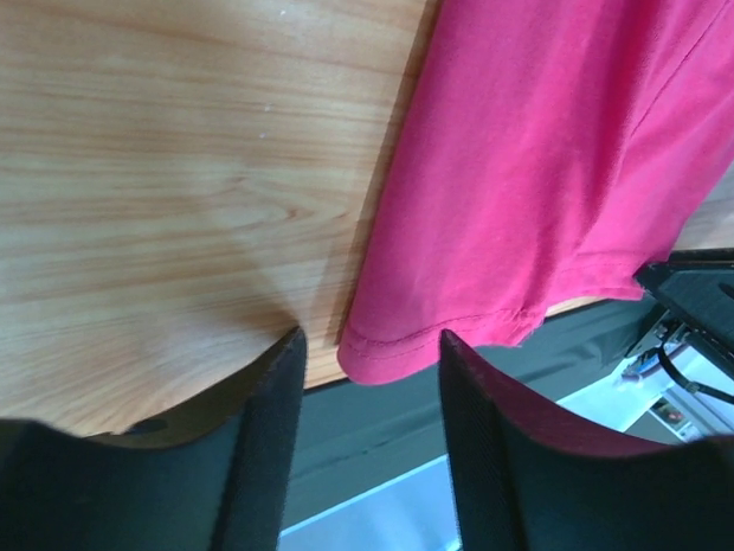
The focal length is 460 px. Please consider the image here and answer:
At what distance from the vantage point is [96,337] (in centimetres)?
10.9

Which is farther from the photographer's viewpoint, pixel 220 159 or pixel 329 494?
pixel 329 494

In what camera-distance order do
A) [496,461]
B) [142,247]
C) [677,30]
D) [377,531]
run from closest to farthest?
[496,461] → [142,247] → [677,30] → [377,531]

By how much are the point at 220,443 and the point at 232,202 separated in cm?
5.5

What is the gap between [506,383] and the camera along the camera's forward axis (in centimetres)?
9.9

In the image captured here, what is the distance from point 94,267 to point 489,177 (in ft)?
0.338

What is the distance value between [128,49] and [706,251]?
0.286 meters

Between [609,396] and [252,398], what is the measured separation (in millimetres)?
497

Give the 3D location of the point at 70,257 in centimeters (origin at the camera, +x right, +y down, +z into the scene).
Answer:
(-6.0, -0.4, 9.3)

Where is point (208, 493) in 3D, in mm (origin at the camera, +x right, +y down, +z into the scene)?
(-21, 30, 62)

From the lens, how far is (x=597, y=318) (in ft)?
0.960

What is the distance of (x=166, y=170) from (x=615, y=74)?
4.74 inches

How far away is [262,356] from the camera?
11.9cm

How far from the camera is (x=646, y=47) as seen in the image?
118mm

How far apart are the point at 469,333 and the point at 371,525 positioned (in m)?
0.225

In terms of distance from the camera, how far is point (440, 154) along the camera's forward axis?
11.6cm

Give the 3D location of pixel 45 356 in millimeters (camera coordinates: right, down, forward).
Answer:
(-73, 18, 105)

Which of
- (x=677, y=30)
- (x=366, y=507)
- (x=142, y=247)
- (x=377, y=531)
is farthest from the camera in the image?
(x=377, y=531)

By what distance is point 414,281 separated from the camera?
0.142 metres

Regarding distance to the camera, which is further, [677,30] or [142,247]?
[677,30]

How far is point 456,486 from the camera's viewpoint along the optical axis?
0.367 ft

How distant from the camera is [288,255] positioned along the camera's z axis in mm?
123

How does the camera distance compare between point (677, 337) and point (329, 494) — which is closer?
point (329, 494)
